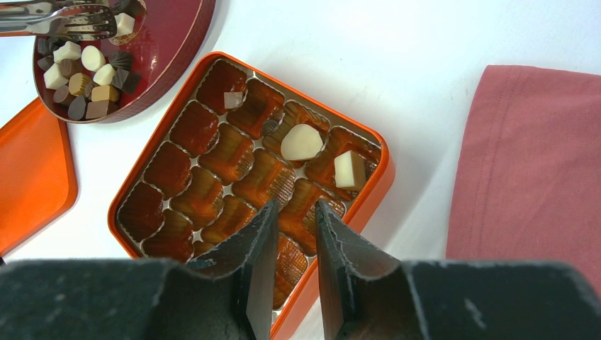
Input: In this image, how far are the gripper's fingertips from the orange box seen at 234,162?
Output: Close to 14.4 cm.
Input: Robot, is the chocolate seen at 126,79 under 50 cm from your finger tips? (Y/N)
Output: Y
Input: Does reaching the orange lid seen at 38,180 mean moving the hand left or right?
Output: Left.
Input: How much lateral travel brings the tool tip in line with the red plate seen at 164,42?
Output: Estimate: 16.2 cm left.
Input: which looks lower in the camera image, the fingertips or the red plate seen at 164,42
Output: In the camera image, the fingertips appear lower than the red plate seen at 164,42.
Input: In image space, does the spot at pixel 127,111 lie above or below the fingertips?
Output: The spot at pixel 127,111 appears above the fingertips in the picture.
